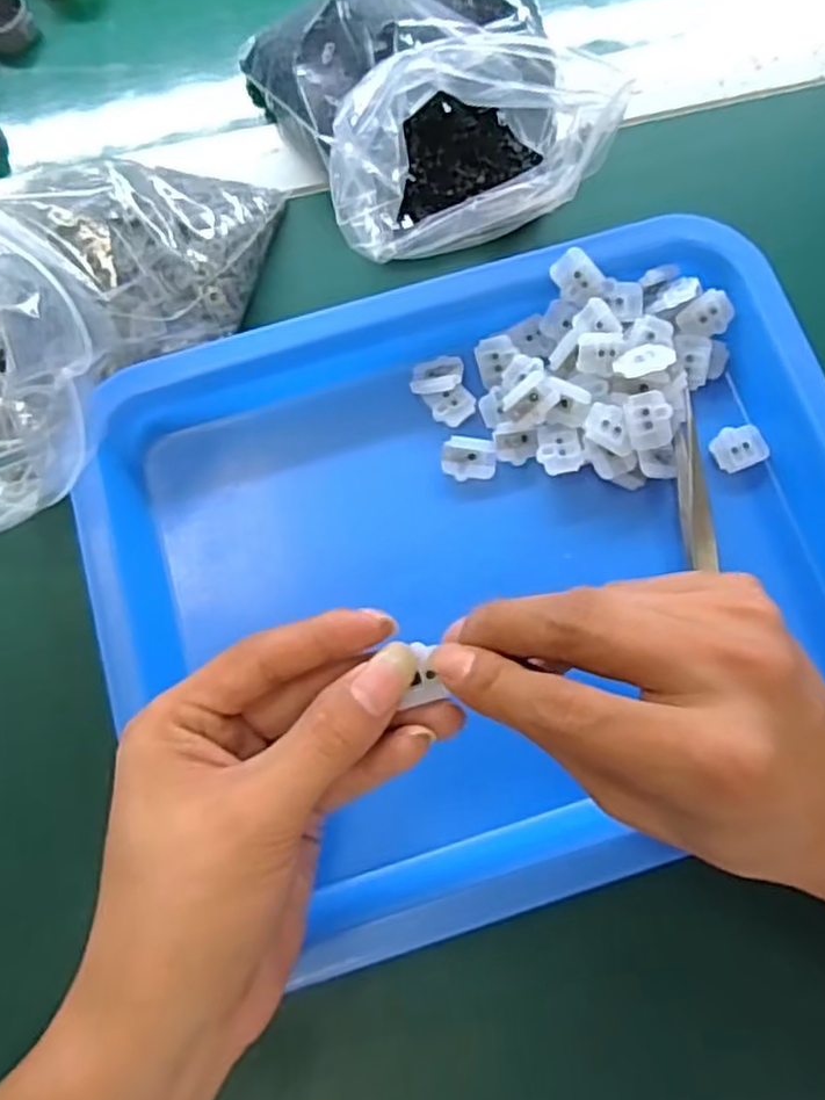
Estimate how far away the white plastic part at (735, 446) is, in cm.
31.7
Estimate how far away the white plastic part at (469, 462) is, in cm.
31.6
